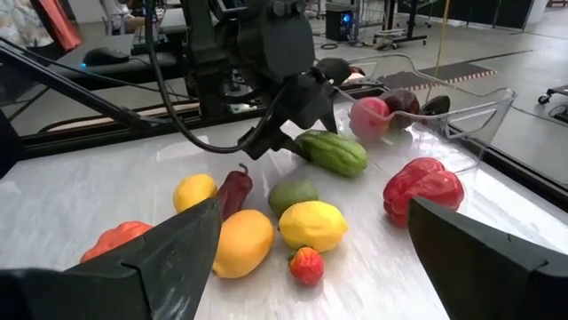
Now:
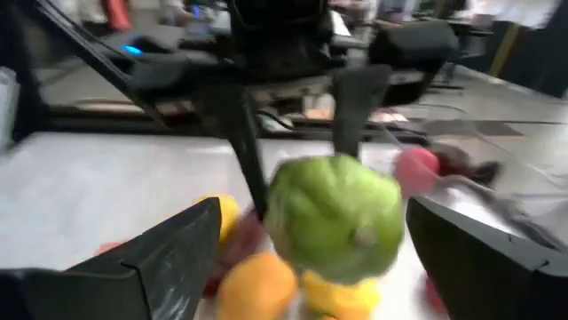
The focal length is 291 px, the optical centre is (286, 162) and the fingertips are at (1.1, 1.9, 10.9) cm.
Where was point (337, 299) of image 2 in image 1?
[308, 230]
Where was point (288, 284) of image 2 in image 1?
[268, 229]
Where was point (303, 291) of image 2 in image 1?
[281, 232]
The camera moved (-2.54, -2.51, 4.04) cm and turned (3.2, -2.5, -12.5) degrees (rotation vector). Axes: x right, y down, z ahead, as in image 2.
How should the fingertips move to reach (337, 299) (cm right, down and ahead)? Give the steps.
Same point in image 1: (308, 230)
Lens distortion: small
Corrected for the turn = (308, 230) rotated by (-3.2, 2.5, 12.5) degrees = (304, 252)
Parallax in y = 252 - 299 = -47 px
Pixels from centre = 252 - 162 = 90 px
Depth = (focal length * move down - pixels from centre * move ahead) / parallax = (291 * (-2.51) - 90 * 4.04) / (-47) = (-730.41 - 363.6) / (-47) = -1094.01 / (-47) = 23.3 cm
Right of the camera = (x - centre x) * depth / focal length = (337 - 286) * 23.3 / 291 = 4.1 cm
Down from the camera = (y - centre y) * depth / focal length = (299 - 162) * 23.3 / 291 = 11.0 cm
From the fingertips = (right, down, depth) - fingertips = (4.1, 11.0, 23.3) - (1.1, 1.9, 10.9) = (3.0, 9.1, 12.4) cm
Between the fingers? no
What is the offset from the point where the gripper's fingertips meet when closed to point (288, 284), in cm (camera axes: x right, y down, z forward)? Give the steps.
Same point in image 1: (268, 229)
Lens distortion: small
Corrected for the turn = (268, 229) rotated by (-3.2, 2.5, 12.5) degrees = (264, 242)
Parallax in y = 242 - 284 = -42 px
Pixels from centre = 242 - 162 = 80 px
Depth = (focal length * move down - pixels from centre * move ahead) / parallax = (291 * (-2.51) - 80 * 4.04) / (-42) = (-730.41 - 323.2) / (-42) = -1053.61 / (-42) = 25.1 cm
Right of the camera = (x - centre x) * depth / focal length = (288 - 286) * 25.1 / 291 = 0.2 cm
Down from the camera = (y - centre y) * depth / focal length = (284 - 162) * 25.1 / 291 = 10.5 cm
From the fingertips = (right, down, depth) - fingertips = (0.2, 10.5, 25.1) - (1.1, 1.9, 10.9) = (-0.9, 8.6, 14.2) cm
Between the fingers? no
